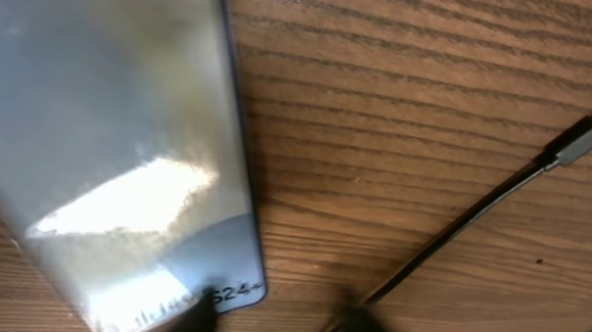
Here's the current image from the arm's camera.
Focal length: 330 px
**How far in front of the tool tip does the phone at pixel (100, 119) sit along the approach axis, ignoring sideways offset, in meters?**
0.021

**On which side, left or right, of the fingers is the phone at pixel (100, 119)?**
left

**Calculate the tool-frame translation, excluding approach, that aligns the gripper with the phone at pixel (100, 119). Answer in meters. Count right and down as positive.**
[-0.050, -0.048]

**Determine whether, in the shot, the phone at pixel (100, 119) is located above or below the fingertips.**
above

